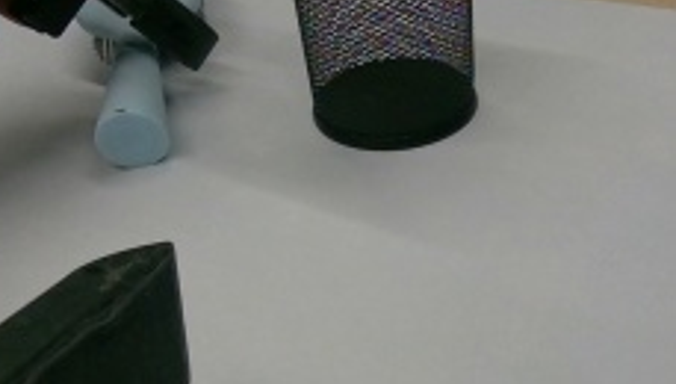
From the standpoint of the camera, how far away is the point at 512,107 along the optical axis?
0.32 metres

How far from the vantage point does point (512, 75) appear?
0.34m

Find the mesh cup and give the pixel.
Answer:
[388,10]

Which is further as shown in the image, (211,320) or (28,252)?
(28,252)

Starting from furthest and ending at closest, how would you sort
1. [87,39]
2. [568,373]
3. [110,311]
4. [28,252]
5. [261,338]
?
[87,39] > [28,252] > [261,338] > [568,373] > [110,311]

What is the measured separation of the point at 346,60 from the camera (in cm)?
27.9

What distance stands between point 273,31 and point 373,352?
0.28 m

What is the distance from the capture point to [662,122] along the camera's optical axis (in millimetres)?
285

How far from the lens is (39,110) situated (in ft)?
1.24

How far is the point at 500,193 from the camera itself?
0.26 meters

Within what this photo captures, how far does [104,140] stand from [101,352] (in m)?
0.25

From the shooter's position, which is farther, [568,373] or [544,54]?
[544,54]

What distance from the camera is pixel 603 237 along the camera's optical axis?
0.23 metres

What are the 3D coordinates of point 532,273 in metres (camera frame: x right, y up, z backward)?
(0.070, -0.029, -0.222)

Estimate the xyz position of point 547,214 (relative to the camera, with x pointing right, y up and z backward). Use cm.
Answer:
(8.3, -0.9, -24.6)

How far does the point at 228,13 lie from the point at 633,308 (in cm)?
35.2

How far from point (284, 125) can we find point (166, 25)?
7.8 centimetres

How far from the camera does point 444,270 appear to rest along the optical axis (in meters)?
0.23
